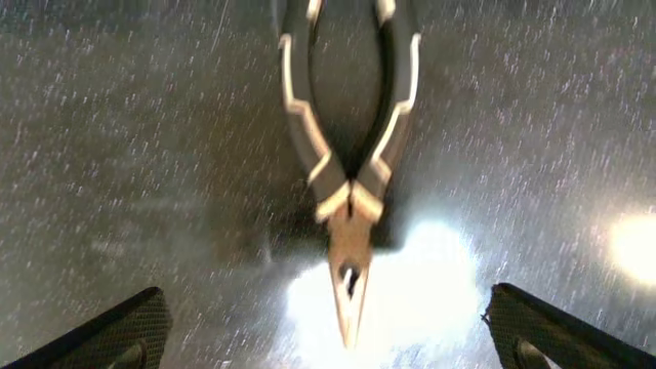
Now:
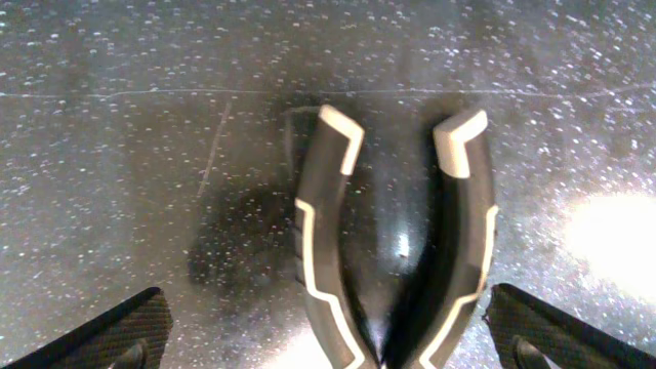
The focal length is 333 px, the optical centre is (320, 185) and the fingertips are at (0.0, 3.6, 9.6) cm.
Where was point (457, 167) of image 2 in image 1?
[387, 7]
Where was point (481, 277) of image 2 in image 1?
[411, 89]
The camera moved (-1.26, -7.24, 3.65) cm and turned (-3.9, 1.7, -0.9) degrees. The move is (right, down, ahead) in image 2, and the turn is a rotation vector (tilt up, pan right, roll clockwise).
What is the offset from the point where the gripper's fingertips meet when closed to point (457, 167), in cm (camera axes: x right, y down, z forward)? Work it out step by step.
Same point in image 1: (387, 7)
Lens distortion: small
Corrected for the turn = (387, 7) rotated by (3.9, -1.7, 0.9) degrees = (382, -21)
Disparity in y = -21 − 167 = -188 px
Pixels from centre = -21 − 185 = -206 px
Depth = (focal length × move down − pixels from centre × move ahead) / disparity = (333 × (-7.24) − (-206) × 3.65) / (-188) = (-2410.92 − (-751.9)) / (-188) = -1659.02 / (-188) = 8.8 cm
Right of the camera = (x − centre x) × depth / focal length = (457 − 320) × 8.8 / 333 = 3.6 cm
Down from the camera = (y − centre y) × depth / focal length = (167 − 185) × 8.8 / 333 = -0.5 cm
Offset = (right, down, depth) − fingertips = (3.6, -0.5, 8.8) − (0.0, 3.6, 9.6) = (3.6, -4.1, -0.8) cm
Between the fingers? no
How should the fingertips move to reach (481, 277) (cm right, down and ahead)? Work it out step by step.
Same point in image 1: (411, 89)
Lens distortion: small
Corrected for the turn = (411, 89) rotated by (3.9, -1.7, 0.9) degrees = (404, 66)
Disparity in y = 66 − 277 = -211 px
Pixels from centre = 66 − 185 = -119 px
Depth = (focal length × move down − pixels from centre × move ahead) / disparity = (333 × (-7.24) − (-119) × 3.65) / (-211) = (-2410.92 − (-434.35)) / (-211) = -1976.57 / (-211) = 9.4 cm
Right of the camera = (x − centre x) × depth / focal length = (481 − 320) × 9.4 / 333 = 4.5 cm
Down from the camera = (y − centre y) × depth / focal length = (277 − 185) × 9.4 / 333 = 2.6 cm
Offset = (right, down, depth) − fingertips = (4.5, 2.6, 9.4) − (0.0, 3.6, 9.6) = (4.5, -1.0, -0.2) cm
Between the fingers? maybe
